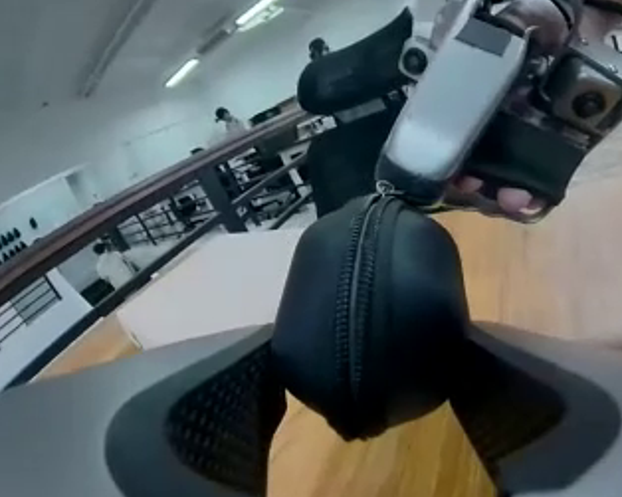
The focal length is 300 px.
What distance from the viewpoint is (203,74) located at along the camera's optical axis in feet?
14.98

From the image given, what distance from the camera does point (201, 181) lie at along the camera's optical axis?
1.03m

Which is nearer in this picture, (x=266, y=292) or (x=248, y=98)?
(x=266, y=292)

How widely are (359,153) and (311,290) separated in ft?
2.07

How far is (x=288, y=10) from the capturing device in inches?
144.45

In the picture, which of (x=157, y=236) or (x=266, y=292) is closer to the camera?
(x=266, y=292)

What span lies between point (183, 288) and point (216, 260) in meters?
0.07

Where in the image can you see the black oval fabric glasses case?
(371, 309)

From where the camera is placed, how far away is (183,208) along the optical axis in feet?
12.99

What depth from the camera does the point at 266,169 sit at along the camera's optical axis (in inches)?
110.85

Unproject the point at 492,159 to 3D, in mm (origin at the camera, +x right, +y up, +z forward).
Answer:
(82, 38, 116)

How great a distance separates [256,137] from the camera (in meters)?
1.18

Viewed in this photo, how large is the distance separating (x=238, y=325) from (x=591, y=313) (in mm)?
304

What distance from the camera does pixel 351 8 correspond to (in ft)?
11.00

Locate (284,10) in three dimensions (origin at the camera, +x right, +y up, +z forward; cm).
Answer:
(-54.7, 356.3, 369.9)

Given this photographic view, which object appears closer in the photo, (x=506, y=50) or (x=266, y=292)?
(x=506, y=50)

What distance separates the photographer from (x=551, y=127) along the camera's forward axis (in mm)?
116

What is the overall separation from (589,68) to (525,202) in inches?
2.97
